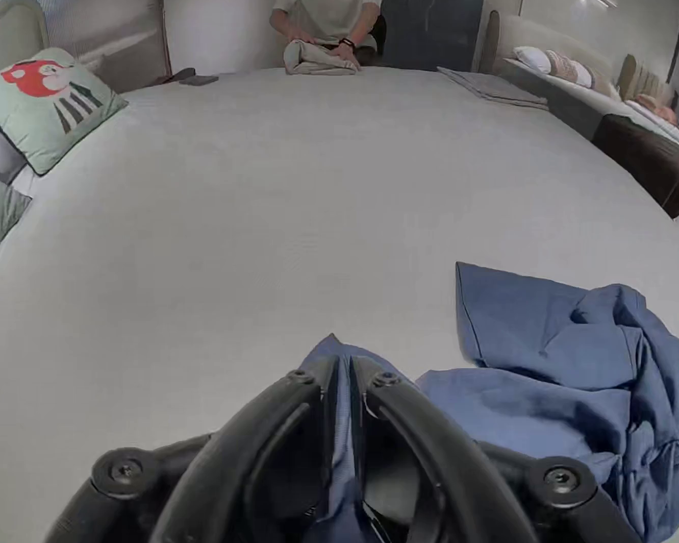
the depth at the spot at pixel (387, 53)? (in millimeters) Approximately 2020 mm.
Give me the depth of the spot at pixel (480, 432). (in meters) Approximately 0.162 m.
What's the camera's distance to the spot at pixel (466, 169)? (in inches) Approximately 15.8 in.
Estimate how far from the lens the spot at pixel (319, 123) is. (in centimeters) Approximately 49.1 cm.
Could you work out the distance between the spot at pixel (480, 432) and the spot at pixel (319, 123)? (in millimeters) Approximately 523 mm.
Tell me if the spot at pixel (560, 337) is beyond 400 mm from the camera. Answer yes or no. No.
